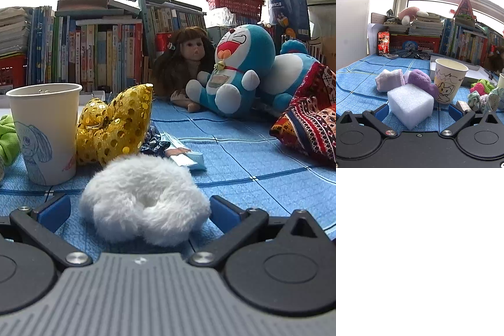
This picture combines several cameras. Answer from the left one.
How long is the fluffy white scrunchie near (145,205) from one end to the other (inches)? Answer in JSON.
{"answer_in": 3.5}

